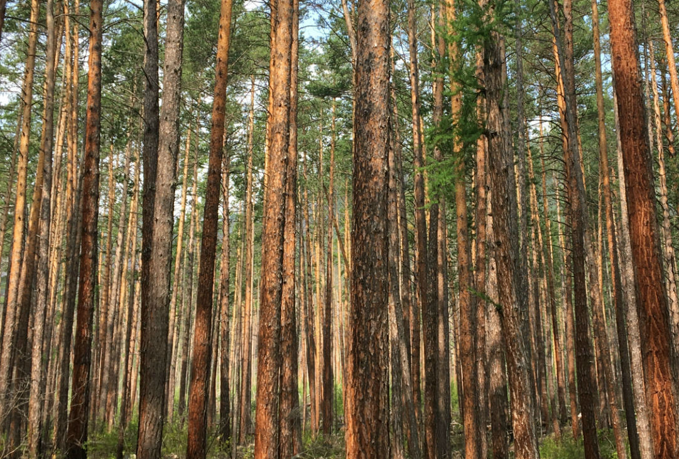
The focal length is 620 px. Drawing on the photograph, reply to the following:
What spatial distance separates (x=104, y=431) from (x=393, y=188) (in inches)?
514

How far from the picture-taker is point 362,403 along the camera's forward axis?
198 inches

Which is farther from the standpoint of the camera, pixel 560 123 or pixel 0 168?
pixel 0 168

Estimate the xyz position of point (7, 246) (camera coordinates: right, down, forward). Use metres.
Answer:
(-19.43, 1.05, 38.71)

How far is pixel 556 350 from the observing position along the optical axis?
20.4m

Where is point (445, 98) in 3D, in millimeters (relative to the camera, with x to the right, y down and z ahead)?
(2265, -2746, 12809)

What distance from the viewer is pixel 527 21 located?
17.0 metres

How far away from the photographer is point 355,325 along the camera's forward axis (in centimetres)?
518

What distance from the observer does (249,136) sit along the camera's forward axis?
23972 mm

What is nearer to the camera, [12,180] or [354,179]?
[354,179]

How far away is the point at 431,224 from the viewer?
16090mm

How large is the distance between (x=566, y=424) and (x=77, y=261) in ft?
69.7

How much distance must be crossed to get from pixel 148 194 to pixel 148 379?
312 centimetres

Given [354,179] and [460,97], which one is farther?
[460,97]

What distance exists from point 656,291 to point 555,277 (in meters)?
30.7

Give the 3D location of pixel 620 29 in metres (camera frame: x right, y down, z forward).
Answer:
(2.94, -2.08, 6.19)

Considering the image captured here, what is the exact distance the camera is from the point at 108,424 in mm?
21952

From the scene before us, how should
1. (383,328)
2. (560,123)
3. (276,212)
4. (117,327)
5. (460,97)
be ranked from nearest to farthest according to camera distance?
(383,328)
(276,212)
(460,97)
(560,123)
(117,327)

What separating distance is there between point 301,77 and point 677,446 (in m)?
19.9

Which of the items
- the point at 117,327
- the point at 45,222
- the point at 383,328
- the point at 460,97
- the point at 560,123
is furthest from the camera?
the point at 117,327

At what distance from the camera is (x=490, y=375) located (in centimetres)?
1026

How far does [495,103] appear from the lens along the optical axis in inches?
341

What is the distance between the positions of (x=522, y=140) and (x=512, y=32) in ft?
11.9
